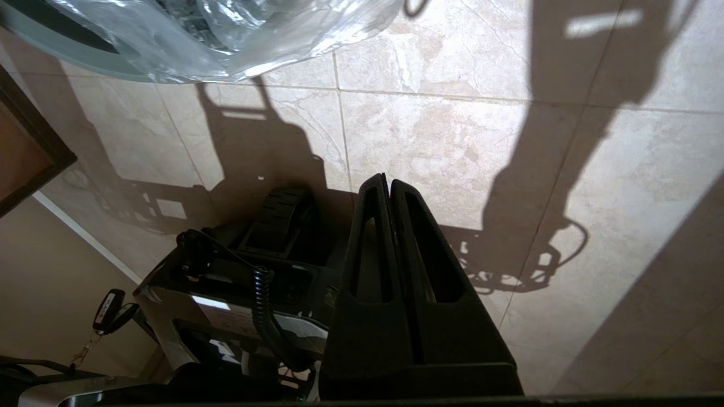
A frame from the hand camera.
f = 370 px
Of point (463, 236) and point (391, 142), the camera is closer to point (391, 142).
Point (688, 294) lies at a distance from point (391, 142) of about 21 in.
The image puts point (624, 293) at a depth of 25 in.
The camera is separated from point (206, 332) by 23 in.
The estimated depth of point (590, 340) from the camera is 29 in.
